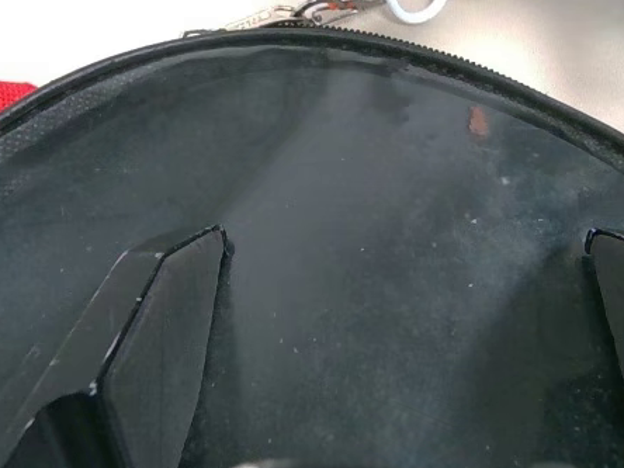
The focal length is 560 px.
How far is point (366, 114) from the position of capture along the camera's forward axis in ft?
0.391

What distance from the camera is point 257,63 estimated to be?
124 mm

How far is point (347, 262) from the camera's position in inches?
4.16

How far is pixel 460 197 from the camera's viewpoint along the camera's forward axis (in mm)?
110

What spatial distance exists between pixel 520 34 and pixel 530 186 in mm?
53

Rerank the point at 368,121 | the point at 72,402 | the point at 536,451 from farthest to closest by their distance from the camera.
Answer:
1. the point at 368,121
2. the point at 536,451
3. the point at 72,402

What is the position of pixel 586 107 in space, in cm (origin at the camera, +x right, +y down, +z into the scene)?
(7.0, -3.2, 13.3)

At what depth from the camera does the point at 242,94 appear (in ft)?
0.400

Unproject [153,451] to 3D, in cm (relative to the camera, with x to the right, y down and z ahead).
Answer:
(-2.0, 2.7, 7.3)

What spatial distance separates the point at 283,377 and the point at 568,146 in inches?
3.00

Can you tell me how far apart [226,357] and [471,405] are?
42 mm

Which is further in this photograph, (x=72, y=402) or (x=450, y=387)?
(x=450, y=387)

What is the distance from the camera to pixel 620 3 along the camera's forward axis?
0.467 ft

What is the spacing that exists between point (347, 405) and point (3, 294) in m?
0.065

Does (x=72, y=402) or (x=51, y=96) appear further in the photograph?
(x=51, y=96)

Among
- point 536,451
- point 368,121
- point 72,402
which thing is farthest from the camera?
point 368,121

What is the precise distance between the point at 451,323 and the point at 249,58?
7.3 cm

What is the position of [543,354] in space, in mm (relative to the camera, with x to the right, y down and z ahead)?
(41, 21, 96)

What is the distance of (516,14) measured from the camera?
14.2 cm

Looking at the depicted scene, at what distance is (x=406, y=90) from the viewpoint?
122 millimetres

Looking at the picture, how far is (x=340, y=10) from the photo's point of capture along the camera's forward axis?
14.4cm
